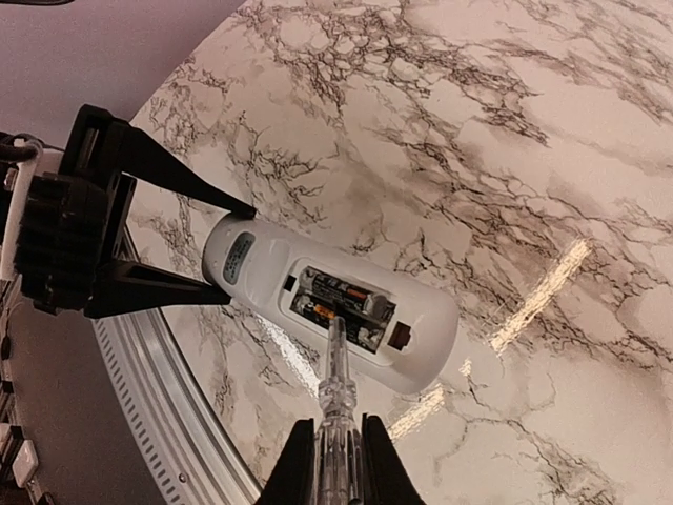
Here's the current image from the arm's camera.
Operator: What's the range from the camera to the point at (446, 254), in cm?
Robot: 27 centimetres
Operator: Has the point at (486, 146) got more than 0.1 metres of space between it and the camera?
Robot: yep
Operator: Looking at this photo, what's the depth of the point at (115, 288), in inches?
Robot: 6 inches
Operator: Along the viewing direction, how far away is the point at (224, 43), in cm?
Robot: 50 centimetres
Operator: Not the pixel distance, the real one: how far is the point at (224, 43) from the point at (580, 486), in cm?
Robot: 68 centimetres
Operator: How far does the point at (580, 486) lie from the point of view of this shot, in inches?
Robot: 7 inches
